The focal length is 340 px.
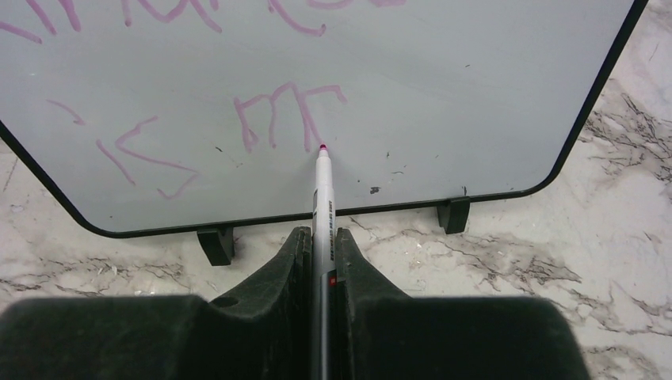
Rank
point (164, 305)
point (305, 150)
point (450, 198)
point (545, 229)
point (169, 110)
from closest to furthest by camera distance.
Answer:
1. point (164, 305)
2. point (169, 110)
3. point (305, 150)
4. point (450, 198)
5. point (545, 229)

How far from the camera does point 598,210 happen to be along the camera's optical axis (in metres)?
0.257

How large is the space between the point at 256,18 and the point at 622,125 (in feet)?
0.951

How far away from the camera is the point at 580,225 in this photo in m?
0.255

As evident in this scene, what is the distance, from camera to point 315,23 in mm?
142

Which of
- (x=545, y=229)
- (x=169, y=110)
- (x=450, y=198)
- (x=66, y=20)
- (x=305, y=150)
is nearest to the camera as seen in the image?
(x=66, y=20)

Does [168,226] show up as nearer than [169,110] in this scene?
No

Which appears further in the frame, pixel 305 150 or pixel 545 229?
pixel 545 229

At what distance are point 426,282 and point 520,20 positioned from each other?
0.170m

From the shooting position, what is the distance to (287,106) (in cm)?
16.8

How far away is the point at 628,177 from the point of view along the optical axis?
262mm

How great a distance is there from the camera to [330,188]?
0.162m

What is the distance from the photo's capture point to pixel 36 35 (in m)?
0.138

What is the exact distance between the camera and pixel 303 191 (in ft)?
0.677

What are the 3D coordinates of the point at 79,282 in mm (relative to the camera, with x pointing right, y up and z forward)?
(-178, -62, 234)

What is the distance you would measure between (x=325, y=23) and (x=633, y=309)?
0.948 ft

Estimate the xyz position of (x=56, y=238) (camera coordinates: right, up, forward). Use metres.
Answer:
(-0.197, -0.032, 0.238)

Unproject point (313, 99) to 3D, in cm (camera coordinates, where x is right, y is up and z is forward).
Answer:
(-1.2, 4.5, 16.6)

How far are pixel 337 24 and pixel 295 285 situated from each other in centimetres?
10.7

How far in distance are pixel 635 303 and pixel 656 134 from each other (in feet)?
0.440

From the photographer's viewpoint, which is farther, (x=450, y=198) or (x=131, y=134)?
(x=450, y=198)

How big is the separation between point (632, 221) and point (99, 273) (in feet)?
1.282

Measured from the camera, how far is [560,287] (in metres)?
0.247
